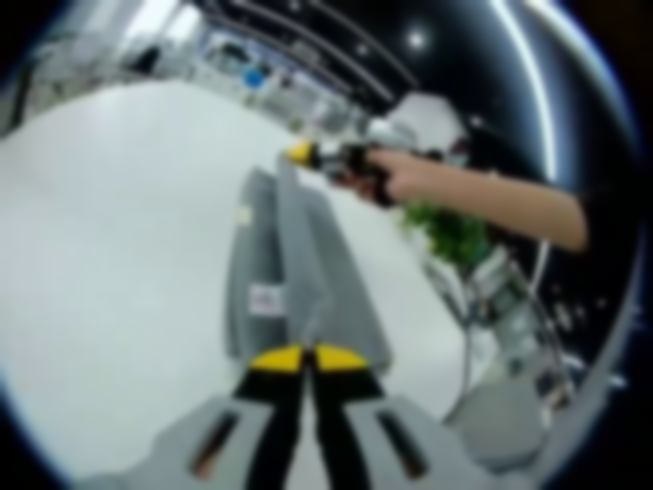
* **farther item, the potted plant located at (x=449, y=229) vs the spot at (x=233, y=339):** The potted plant located at (x=449, y=229)
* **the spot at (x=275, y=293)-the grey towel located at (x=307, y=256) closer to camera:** The grey towel located at (x=307, y=256)
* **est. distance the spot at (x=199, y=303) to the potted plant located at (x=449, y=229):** 0.829 metres
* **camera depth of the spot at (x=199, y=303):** 0.150 metres
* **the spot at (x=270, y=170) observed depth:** 0.438 metres
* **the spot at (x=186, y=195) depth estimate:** 0.220 metres
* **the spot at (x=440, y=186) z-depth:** 0.212 metres
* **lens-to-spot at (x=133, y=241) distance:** 0.136 metres
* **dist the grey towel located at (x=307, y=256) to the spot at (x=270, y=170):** 0.338 metres
